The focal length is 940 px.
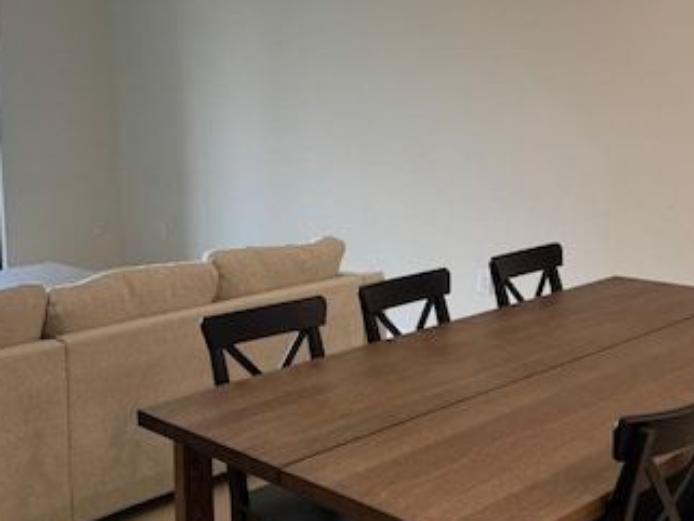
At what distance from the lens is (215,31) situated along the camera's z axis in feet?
19.9

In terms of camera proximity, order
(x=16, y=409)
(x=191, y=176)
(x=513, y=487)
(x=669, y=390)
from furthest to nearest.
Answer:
(x=191, y=176)
(x=16, y=409)
(x=669, y=390)
(x=513, y=487)

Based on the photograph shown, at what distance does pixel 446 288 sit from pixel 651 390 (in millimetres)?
814

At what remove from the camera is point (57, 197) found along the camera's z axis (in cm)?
669

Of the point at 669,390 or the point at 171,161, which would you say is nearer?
the point at 669,390

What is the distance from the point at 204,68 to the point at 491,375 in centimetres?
433

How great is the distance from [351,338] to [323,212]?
201 cm

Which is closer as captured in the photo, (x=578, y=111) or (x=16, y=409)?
(x=16, y=409)

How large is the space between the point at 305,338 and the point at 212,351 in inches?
18.1

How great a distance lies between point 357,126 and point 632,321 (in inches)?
109

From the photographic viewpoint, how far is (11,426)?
2784 mm

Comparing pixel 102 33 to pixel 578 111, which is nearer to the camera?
pixel 578 111

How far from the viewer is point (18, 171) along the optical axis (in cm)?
645

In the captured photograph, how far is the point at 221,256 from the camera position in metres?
3.41

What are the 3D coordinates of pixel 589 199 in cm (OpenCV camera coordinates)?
(112, -29, 448)

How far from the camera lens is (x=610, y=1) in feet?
14.0

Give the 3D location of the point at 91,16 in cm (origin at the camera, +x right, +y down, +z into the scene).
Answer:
(-188, -181, 673)

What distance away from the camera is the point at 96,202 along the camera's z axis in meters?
6.92

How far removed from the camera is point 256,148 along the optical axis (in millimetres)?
5959

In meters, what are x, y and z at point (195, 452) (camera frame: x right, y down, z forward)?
(-0.36, 0.45, 2.21)

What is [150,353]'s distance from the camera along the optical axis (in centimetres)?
309

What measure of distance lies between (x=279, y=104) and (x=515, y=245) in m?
1.81

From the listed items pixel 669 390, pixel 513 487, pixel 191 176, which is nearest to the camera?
pixel 513 487
